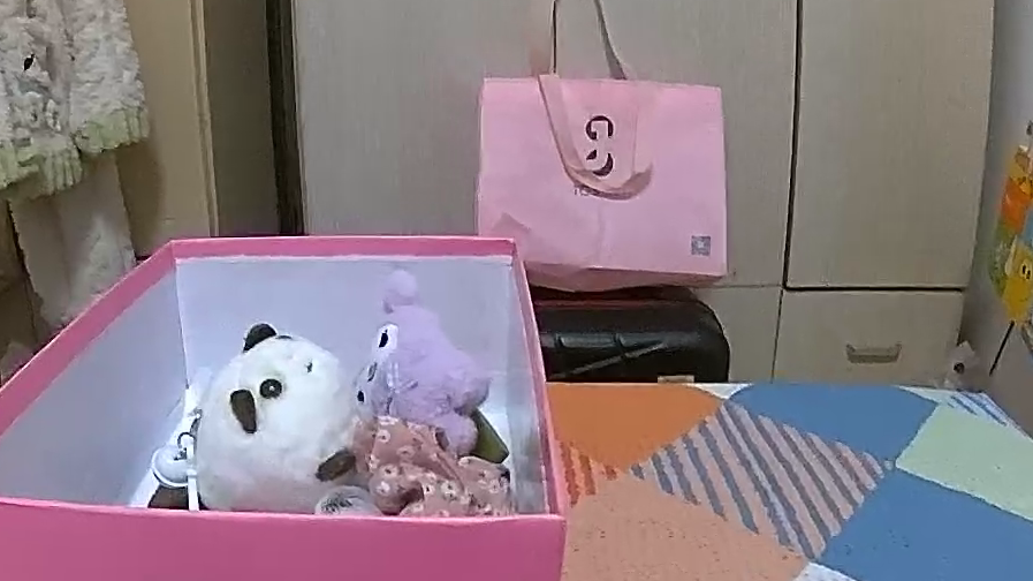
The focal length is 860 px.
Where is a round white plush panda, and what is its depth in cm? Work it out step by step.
Pixel: (272, 444)
Endpoints: (199, 415), (356, 421)
Apparent size = sqrt((356 - 199)^2 + (421 - 415)^2) = 157 px
Real size ≈ 6.7 cm
Depth = focal length * real size / apparent size = 860 * 6.7 / 157 = 36.7 cm
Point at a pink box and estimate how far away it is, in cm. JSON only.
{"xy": [42, 543], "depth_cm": 22.9}
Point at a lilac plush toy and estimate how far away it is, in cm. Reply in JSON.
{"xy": [419, 377], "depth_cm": 39.5}
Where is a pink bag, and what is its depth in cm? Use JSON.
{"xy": [599, 174], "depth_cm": 105.1}
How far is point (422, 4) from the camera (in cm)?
106.2
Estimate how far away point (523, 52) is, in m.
1.091
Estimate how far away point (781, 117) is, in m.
1.130
